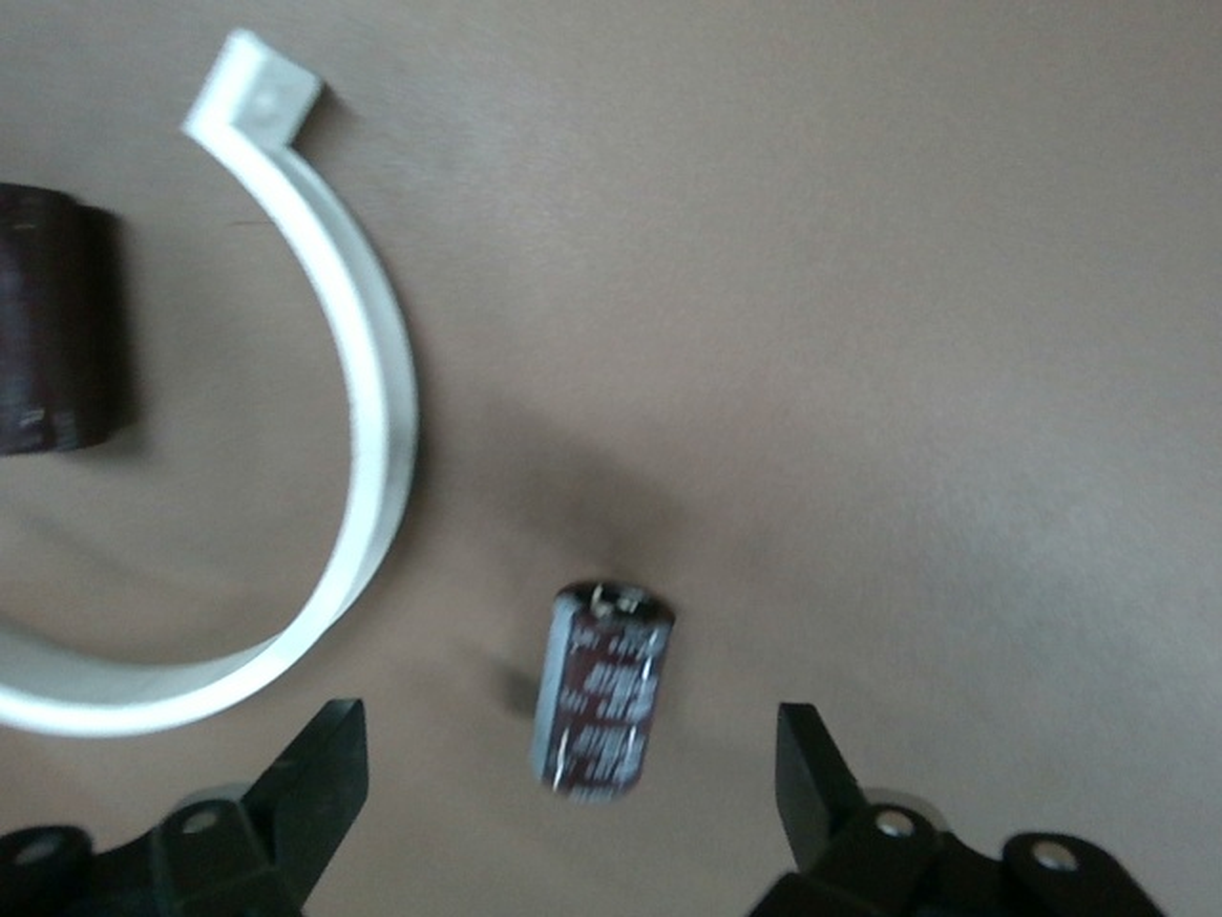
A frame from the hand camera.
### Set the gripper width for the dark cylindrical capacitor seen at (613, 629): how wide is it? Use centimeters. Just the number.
2.7

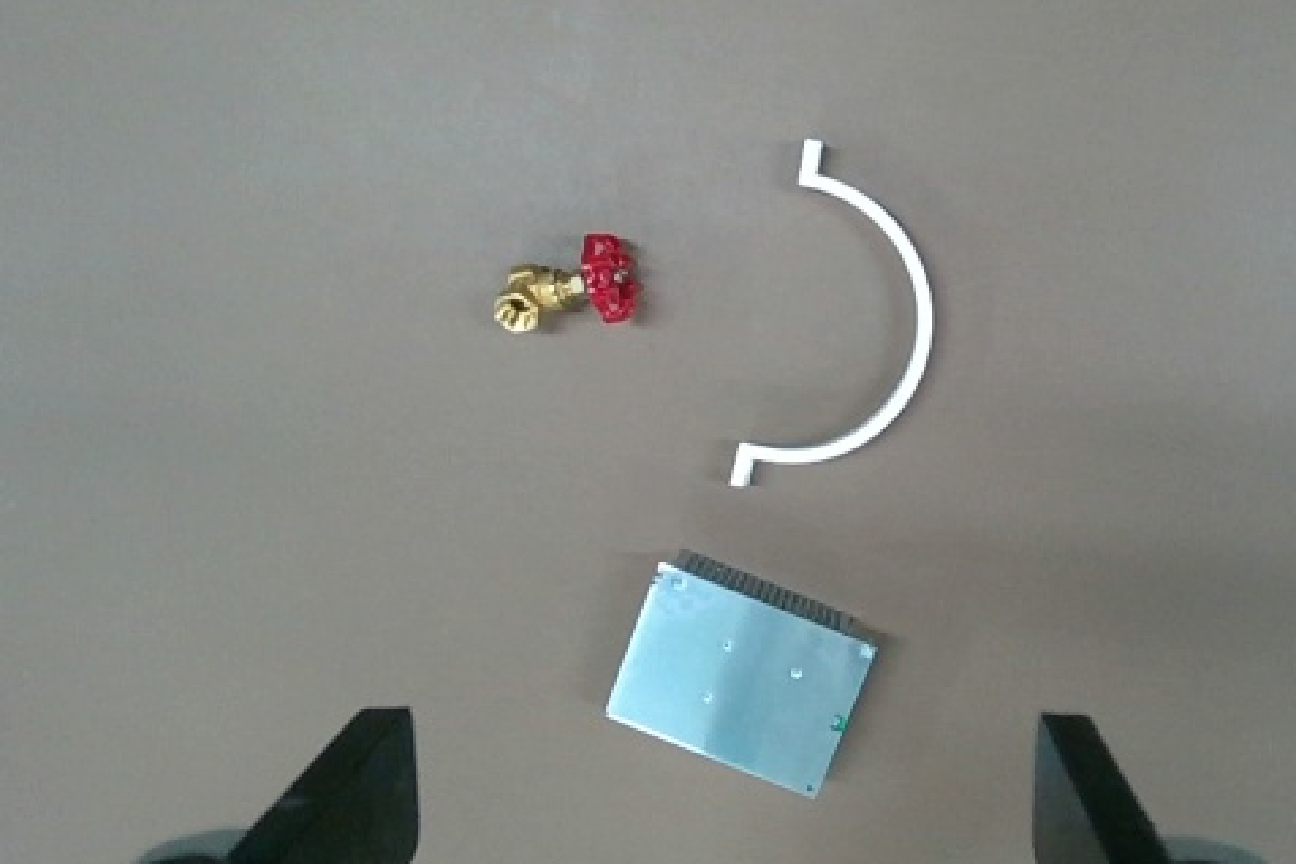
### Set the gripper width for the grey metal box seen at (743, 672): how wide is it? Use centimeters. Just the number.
12.8

